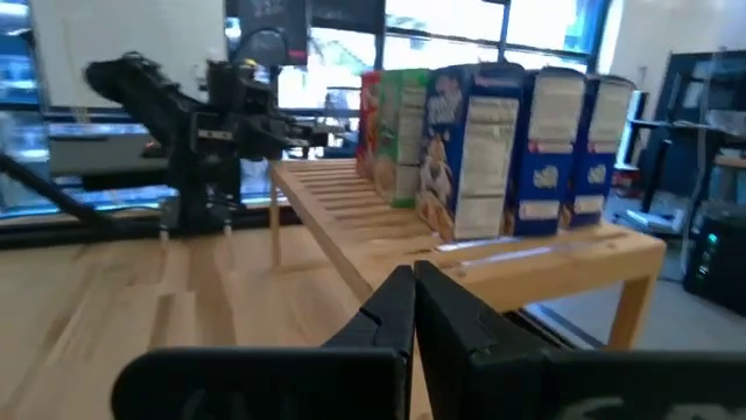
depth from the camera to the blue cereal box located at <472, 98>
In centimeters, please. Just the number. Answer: 24.2
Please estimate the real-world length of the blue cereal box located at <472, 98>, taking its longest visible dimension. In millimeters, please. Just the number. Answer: 118
